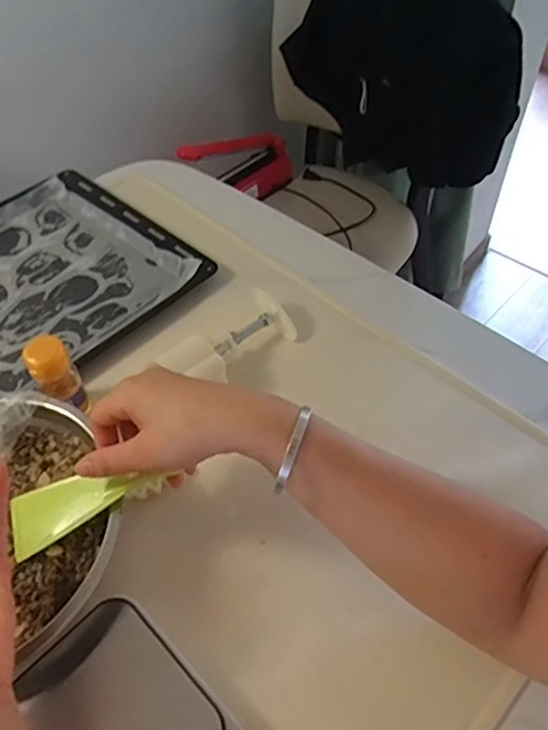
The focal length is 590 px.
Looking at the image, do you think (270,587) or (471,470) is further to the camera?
(471,470)

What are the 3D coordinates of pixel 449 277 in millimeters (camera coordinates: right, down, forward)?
(418, -210, 1418)

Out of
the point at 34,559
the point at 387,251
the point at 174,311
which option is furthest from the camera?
the point at 387,251

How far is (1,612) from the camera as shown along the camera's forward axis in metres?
0.322

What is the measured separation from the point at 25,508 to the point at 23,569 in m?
0.041

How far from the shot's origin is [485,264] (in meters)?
1.529

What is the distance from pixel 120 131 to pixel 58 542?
95.9cm

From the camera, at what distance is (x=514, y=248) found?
7.476 ft

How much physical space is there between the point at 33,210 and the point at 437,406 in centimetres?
55.8

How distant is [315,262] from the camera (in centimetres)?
66.6

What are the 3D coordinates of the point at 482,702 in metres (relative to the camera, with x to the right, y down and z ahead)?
(0.134, 0.218, 0.403)

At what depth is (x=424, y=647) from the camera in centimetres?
42.4

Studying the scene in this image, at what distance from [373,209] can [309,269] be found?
587 millimetres

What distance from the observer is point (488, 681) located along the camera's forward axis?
0.408 metres

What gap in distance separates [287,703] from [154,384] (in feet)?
0.754

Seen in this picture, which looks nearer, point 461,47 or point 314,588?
point 314,588

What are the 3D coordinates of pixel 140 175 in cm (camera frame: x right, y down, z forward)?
(-18.0, -25.6, 77.8)

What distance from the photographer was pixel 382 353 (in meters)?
0.578

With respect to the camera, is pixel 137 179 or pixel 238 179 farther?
pixel 238 179

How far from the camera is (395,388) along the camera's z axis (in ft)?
1.820

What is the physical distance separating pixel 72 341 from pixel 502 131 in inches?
34.92

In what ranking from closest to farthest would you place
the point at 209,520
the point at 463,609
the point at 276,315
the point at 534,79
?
the point at 463,609, the point at 209,520, the point at 276,315, the point at 534,79

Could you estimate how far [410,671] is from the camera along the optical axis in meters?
0.418
